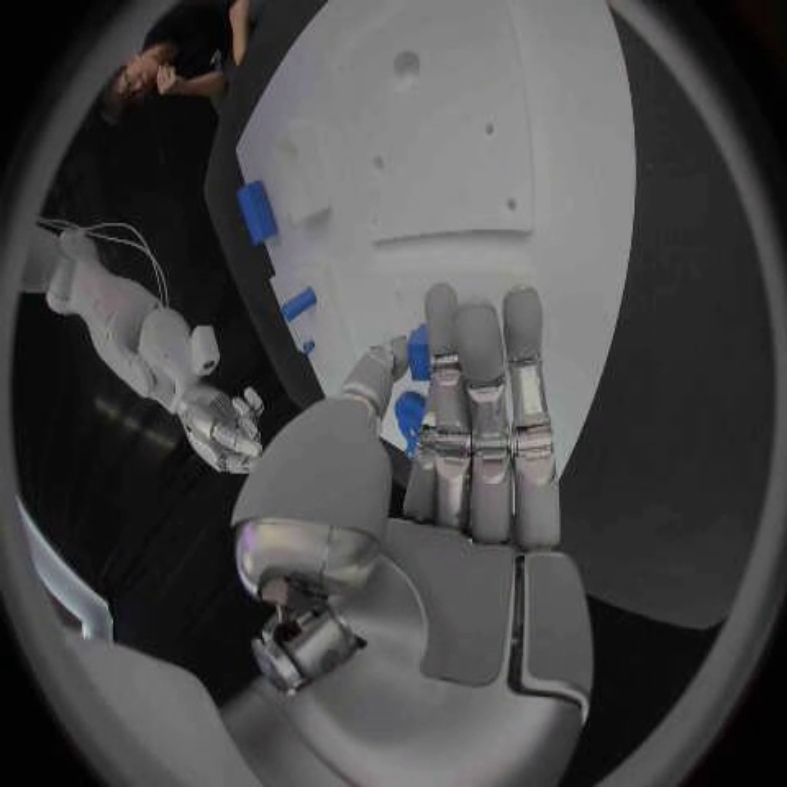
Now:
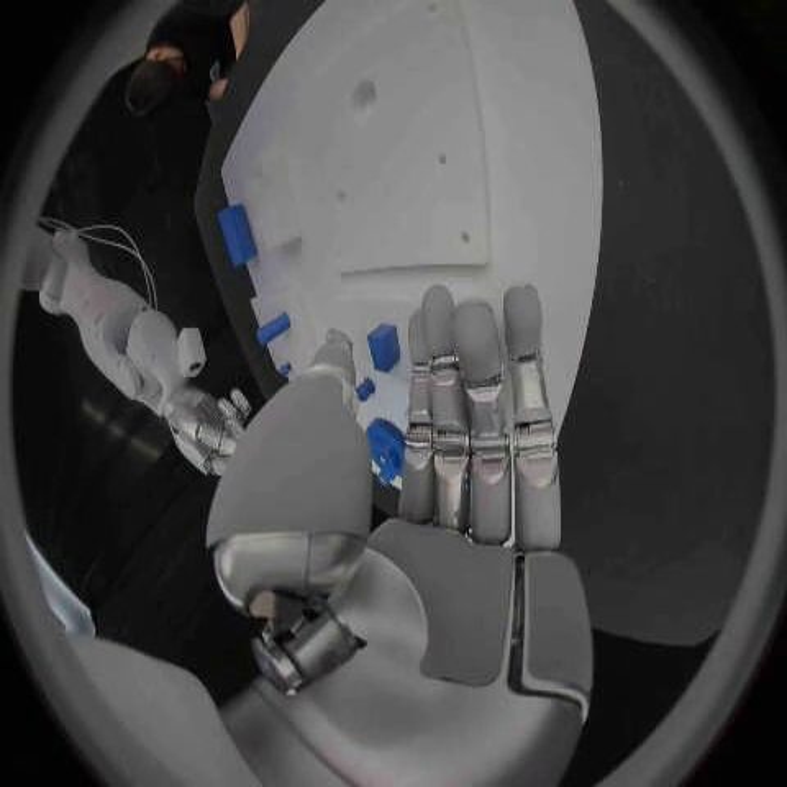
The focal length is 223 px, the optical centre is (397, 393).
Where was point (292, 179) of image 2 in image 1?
[320, 149]
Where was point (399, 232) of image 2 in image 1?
[441, 198]
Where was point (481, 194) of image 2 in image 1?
[526, 164]
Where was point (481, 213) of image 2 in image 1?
[526, 183]
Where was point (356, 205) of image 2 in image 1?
[394, 172]
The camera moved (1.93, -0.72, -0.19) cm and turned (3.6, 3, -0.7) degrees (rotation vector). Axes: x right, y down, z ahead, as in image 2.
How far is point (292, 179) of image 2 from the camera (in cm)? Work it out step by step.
In image 1: (320, 149)
Lens distortion: too large to triangulate
Depth ≈ 13.3 cm
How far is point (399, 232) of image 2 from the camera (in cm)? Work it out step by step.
In image 1: (441, 198)
Lens distortion: too large to triangulate
Depth ≈ 11.7 cm
